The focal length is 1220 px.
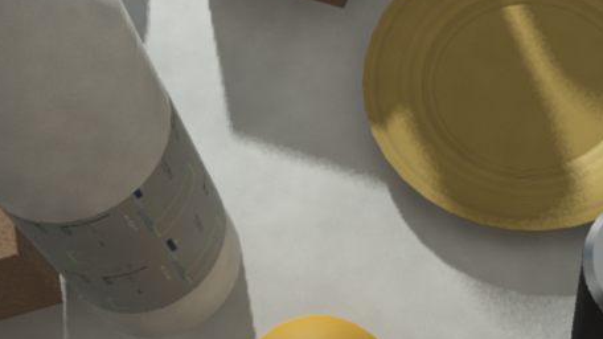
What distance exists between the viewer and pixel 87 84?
17.65 inches

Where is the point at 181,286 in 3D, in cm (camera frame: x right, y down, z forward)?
(-5.9, 5.7, 60.7)

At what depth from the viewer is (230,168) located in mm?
691

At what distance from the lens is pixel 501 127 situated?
67.1cm

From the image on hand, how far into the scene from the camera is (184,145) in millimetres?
551

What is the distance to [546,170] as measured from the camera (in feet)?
2.150

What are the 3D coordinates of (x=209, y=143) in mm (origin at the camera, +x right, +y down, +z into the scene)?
(-52, -15, 700)

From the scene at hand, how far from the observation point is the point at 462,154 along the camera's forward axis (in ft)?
2.183

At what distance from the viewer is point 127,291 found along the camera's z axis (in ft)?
1.937

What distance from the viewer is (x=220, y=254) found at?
0.626 metres

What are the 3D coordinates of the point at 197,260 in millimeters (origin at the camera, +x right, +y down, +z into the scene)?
(-50, 44, 602)

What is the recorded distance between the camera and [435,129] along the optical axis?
67.4cm
